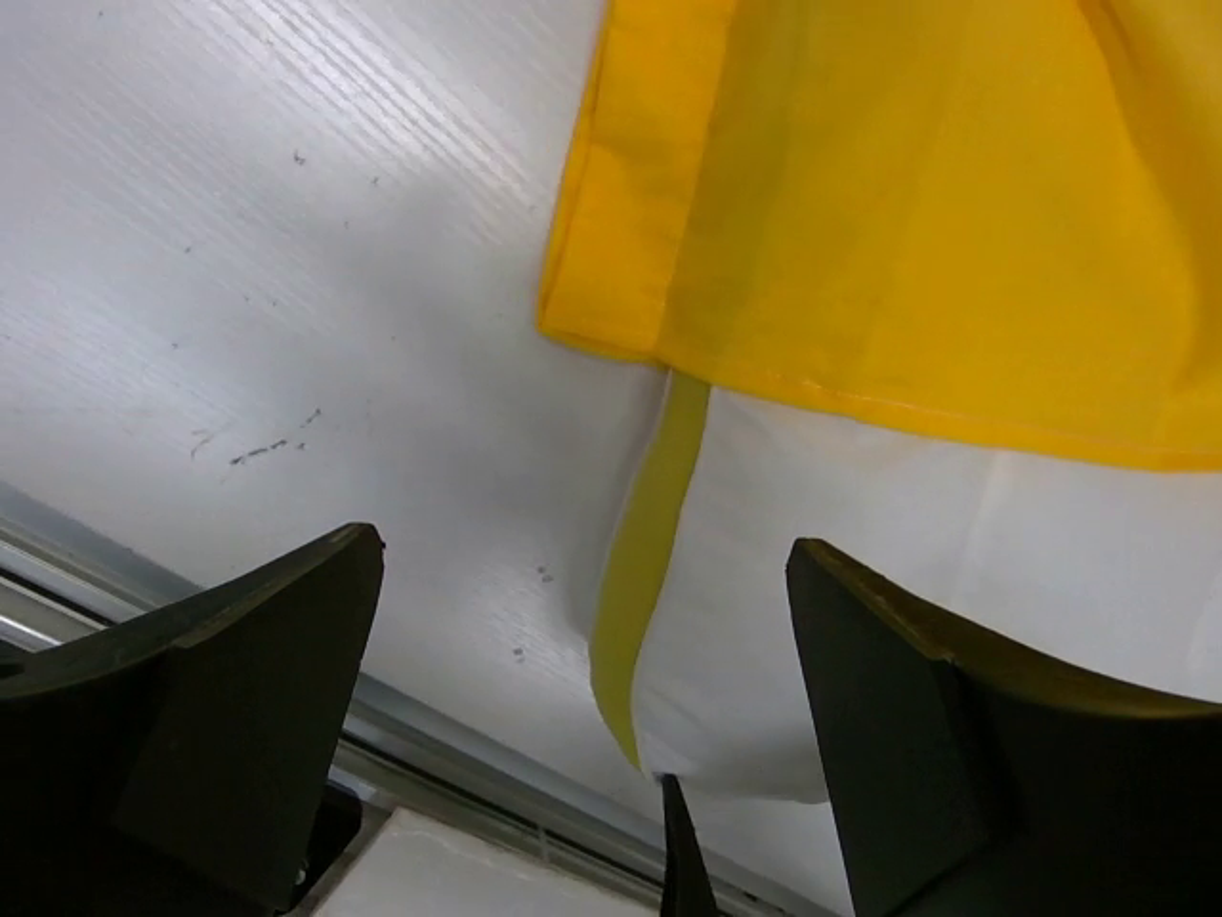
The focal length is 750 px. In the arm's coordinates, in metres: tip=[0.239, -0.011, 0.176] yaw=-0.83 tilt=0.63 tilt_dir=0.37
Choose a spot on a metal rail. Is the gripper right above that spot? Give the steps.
Metal rail: pixel (478, 763)
Where the gripper would land: (494, 391)
Offset right in the picture ≈ -0.015 m
Offset up in the picture ≈ -0.180 m
Picture right, in the arm's axes = (cos(yaw), sin(yaw)) = (cos(-0.83), sin(-0.83)) = (0.675, -0.738)
Picture up, in the arm's axes = (-sin(yaw), cos(yaw)) = (0.738, 0.675)
Move = offset right · picture right + offset up · picture up = -0.015 · (0.675, -0.738) + (-0.180) · (0.738, 0.675) = (-0.143, -0.110) m
Target = tip + move = (0.239, -0.011) + (-0.143, -0.110) = (0.096, -0.121) m
Distance to move = √((-0.143)² + (-0.110)²) = 0.180 m
Lined up (within 0.02 m)? 0.180 ≥ 0.02, so no
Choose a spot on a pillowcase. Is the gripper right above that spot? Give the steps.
Pillowcase: pixel (917, 191)
Where the gripper would land: (494, 391)
Offset right in the picture ≈ 0.126 m
Offset up in the picture ≈ 0.074 m
Picture right, in the arm's axes = (cos(yaw), sin(yaw)) = (cos(-0.83), sin(-0.83)) = (0.675, -0.738)
Picture up, in the arm's axes = (-sin(yaw), cos(yaw)) = (0.738, 0.675)
Move = offset right · picture right + offset up · picture up = 0.126 · (0.675, -0.738) + 0.074 · (0.738, 0.675) = (0.140, -0.043) m
Target = tip + move = (0.239, -0.011) + (0.140, -0.043) = (0.379, -0.054) m
Distance to move = √(0.140² + (-0.043)²) = 0.146 m
Lined up (within 0.02 m)? 0.146 ≥ 0.02, so no
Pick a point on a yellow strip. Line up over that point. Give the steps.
Yellow strip: pixel (640, 574)
Where the gripper would land: (494, 391)
Offset right in the picture ≈ 0.042 m
Offset up in the picture ≈ -0.055 m
Picture right, in the arm's axes = (cos(yaw), sin(yaw)) = (cos(-0.83), sin(-0.83)) = (0.675, -0.738)
Picture up, in the arm's axes = (-sin(yaw), cos(yaw)) = (0.738, 0.675)
Move = offset right · picture right + offset up · picture up = 0.042 · (0.675, -0.738) + (-0.055) · (0.738, 0.675) = (-0.012, -0.068) m
Target = tip + move = (0.239, -0.011) + (-0.012, -0.068) = (0.227, -0.079) m
Distance to move = √((-0.012)² + (-0.068)²) = 0.069 m
Lined up before moving (within 0.02 m)? 0.069 ≥ 0.02, so no
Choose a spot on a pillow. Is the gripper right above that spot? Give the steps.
Pillow: pixel (917, 574)
Where the gripper would land: (494, 391)
Offset right in the picture ≈ 0.136 m
Offset up in the picture ≈ -0.053 m
Picture right, in the arm's axes = (cos(yaw), sin(yaw)) = (cos(-0.83), sin(-0.83)) = (0.675, -0.738)
Picture up, in the arm's axes = (-sin(yaw), cos(yaw)) = (0.738, 0.675)
Move = offset right · picture right + offset up · picture up = 0.136 · (0.675, -0.738) + (-0.053) · (0.738, 0.675) = (0.053, -0.136) m
Target = tip + move = (0.239, -0.011) + (0.053, -0.136) = (0.292, -0.147) m
Distance to move = √(0.053² + (-0.136)²) = 0.146 m
Lined up (within 0.02 m)? 0.146 ≥ 0.02, so no
